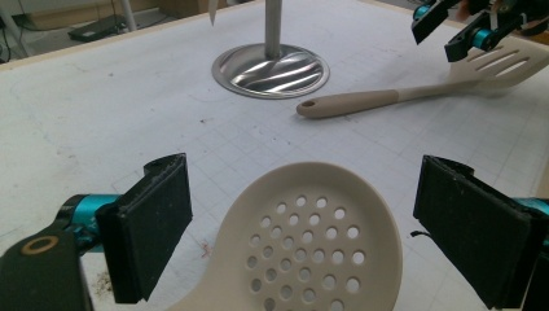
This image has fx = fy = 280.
I want to know how far the point at 180,40 is from the camera. Measure in millimeters.
=> It's roughly 417 millimetres from the lens.
How far back from the lens is the point at 170,113 (millimeters)?
=> The camera is 287 millimetres from the point at 170,113.
Please report the distance between the lens and the point at 351,88. Measure in millimeters.
=> About 334 millimetres.
